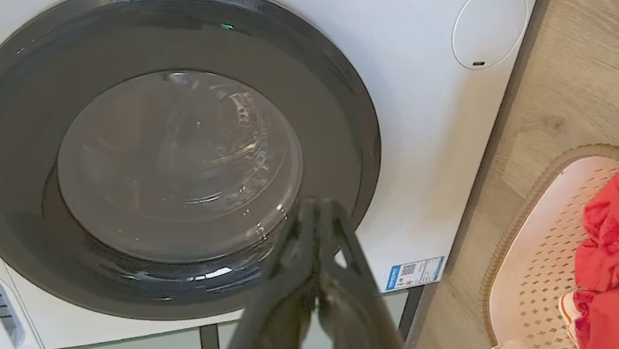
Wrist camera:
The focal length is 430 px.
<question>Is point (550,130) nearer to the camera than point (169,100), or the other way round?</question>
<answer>Point (169,100) is in front.</answer>
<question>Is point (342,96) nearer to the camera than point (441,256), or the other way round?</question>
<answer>Point (342,96) is in front.</answer>
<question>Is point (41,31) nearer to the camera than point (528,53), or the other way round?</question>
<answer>Point (41,31) is in front.</answer>
